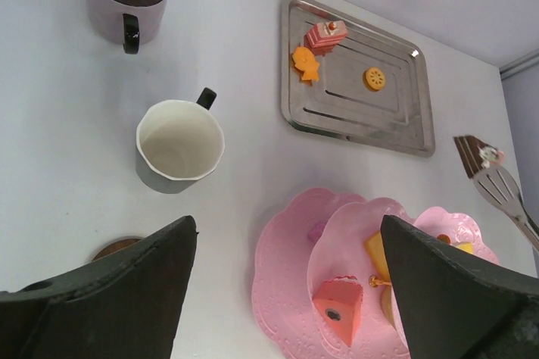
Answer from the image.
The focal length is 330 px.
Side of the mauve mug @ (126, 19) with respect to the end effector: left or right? Left.
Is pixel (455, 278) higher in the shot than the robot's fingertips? No.
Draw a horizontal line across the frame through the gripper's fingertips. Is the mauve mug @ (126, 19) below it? No.
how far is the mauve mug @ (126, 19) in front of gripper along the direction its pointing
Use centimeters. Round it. 28 centimetres.
